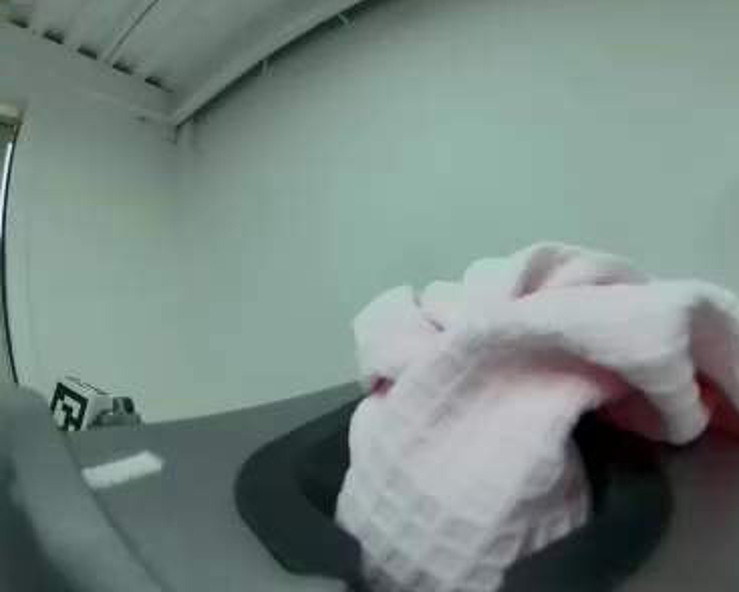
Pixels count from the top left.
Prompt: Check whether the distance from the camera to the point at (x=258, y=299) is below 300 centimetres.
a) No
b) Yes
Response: b

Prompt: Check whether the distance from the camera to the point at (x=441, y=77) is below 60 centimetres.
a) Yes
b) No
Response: b

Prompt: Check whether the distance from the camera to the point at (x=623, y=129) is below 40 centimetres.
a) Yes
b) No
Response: b

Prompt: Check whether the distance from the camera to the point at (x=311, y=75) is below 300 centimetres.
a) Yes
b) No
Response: a

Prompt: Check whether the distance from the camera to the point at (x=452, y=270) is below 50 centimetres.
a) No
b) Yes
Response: a

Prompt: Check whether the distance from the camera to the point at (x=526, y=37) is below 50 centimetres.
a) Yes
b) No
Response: b

